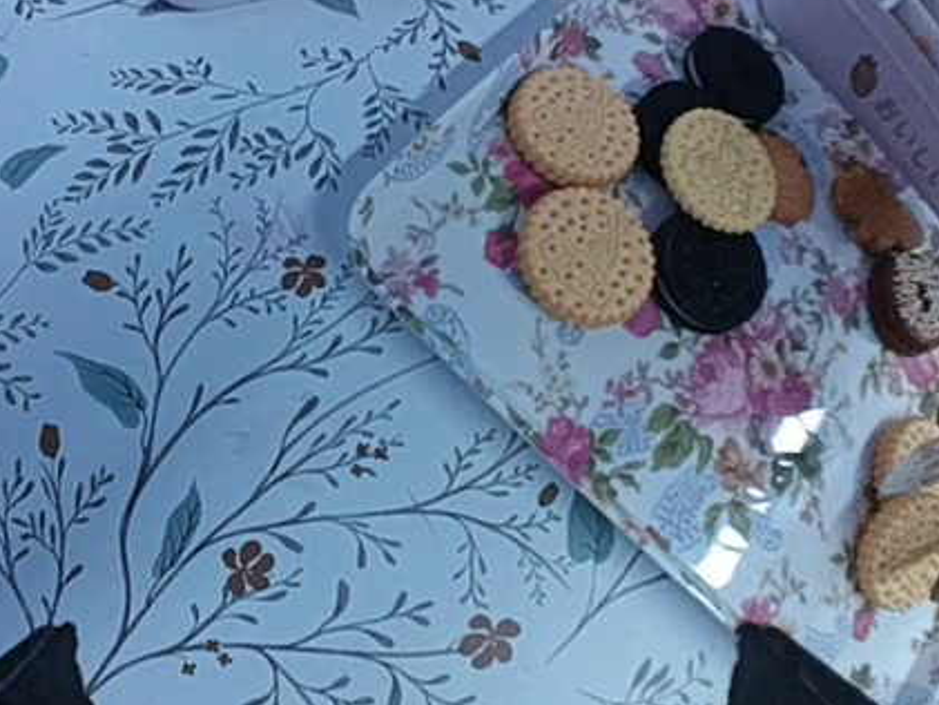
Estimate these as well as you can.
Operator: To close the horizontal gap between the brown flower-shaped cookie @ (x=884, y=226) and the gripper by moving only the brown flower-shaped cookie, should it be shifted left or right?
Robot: left
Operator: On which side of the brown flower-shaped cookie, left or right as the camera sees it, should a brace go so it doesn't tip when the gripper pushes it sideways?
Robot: right
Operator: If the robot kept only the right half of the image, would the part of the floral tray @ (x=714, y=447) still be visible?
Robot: yes
